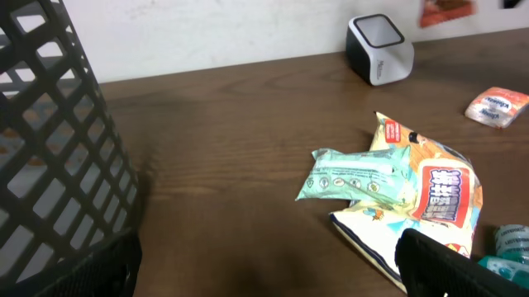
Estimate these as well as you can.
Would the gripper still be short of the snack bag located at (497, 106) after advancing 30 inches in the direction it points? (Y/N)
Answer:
N
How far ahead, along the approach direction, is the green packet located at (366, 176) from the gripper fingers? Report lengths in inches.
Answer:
The remaining forward travel before the fingers are even with the green packet located at (366, 176) is 6.8 inches.
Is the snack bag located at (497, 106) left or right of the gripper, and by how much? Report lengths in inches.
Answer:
The left/right gap between the gripper fingers and the snack bag located at (497, 106) measures 12.6 inches right.
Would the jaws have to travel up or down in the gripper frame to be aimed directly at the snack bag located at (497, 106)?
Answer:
For pointing at the snack bag located at (497, 106), the required vertical shift in the gripper frame is down.
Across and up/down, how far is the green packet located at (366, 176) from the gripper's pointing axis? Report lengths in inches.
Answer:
To line the gripper up with the green packet located at (366, 176) in its own frame, it should move 4.2 inches right and 3.1 inches down.
